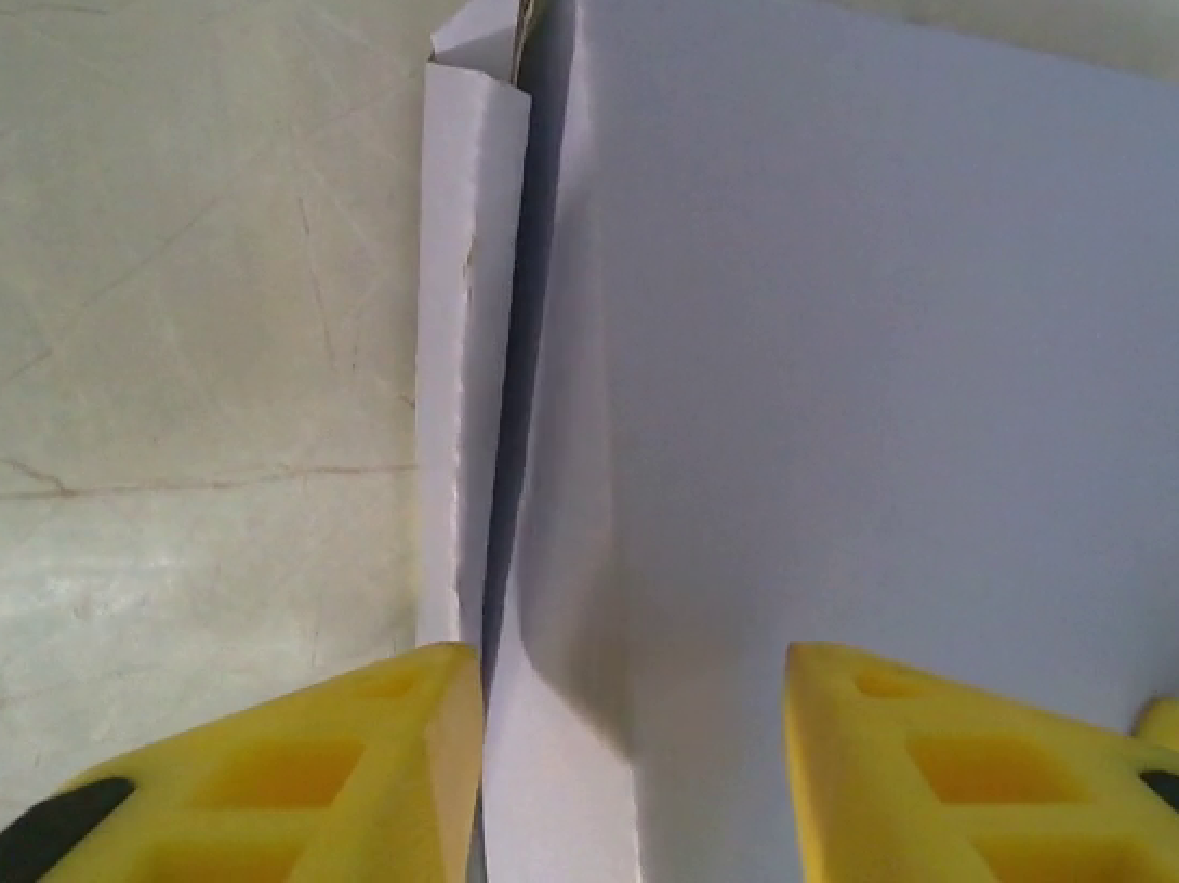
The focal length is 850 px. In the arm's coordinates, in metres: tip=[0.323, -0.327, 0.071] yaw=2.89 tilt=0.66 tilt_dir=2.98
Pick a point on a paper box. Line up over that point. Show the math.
Paper box: at (894, 325)
Spot straight below the gripper: (558, 618)
Gap right in the picture ≈ 0.057 m
Gap up in the picture ≈ 0.026 m
Picture right, in the arm's axes = (cos(yaw), sin(yaw)) = (cos(2.89), sin(2.89)) = (-0.969, 0.249)
Picture up, in the arm's axes = (-sin(yaw), cos(yaw)) = (-0.249, -0.969)
Move = gap right · picture right + gap up · picture up = 0.057 · (-0.969, 0.249) + 0.026 · (-0.249, -0.969) = (-0.062, -0.011) m
Target = tip + move = (0.323, -0.327) + (-0.062, -0.011) = (0.261, -0.338) m
Distance to move = √((-0.062)² + (-0.011)²) = 0.063 m
Already lined up (within 0.02 m)? 0.063 ≥ 0.02, so no
